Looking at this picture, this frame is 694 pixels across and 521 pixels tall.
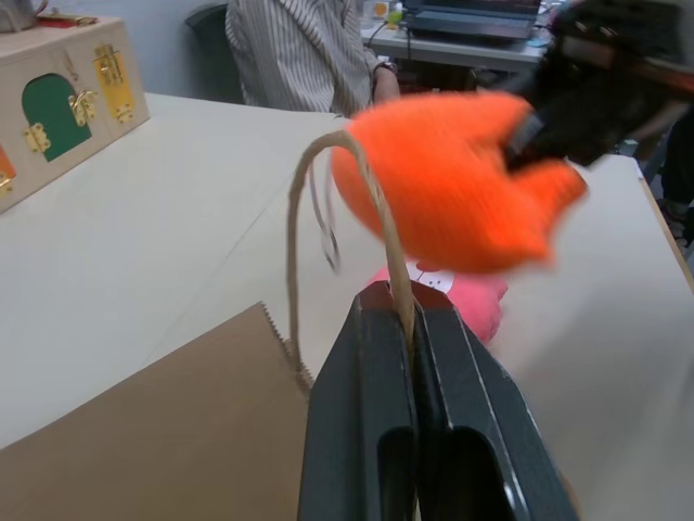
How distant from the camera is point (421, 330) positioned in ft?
0.237

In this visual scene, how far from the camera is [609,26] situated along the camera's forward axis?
0.541 feet

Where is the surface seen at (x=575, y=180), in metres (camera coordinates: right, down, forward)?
(0.082, -0.029, 0.149)

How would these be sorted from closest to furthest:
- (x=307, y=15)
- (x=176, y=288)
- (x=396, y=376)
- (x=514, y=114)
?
(x=396, y=376) < (x=514, y=114) < (x=176, y=288) < (x=307, y=15)

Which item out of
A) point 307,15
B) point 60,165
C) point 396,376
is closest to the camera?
point 396,376

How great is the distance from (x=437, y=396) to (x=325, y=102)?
3.378 feet

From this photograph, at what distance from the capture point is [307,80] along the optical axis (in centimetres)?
99.1

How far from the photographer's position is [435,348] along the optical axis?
0.068 metres

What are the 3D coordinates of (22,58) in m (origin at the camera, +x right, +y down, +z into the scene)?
(-0.377, -0.243, 0.503)

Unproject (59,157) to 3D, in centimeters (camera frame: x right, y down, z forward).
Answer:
(-37.5, -14.0, 56.5)

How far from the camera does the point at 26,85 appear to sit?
512 millimetres

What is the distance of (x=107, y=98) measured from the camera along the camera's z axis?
2.043 ft

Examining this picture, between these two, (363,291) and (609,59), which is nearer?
(363,291)

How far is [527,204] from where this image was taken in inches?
5.14

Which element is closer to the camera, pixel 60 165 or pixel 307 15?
pixel 60 165

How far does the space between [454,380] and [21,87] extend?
2.085 feet

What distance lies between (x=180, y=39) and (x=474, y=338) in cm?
107.0

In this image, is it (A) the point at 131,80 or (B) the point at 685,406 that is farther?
(A) the point at 131,80

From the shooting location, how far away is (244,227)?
18.28 inches

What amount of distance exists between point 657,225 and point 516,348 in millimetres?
283

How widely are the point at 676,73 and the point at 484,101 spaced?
7.5 centimetres

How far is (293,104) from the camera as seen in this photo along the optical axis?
3.302ft
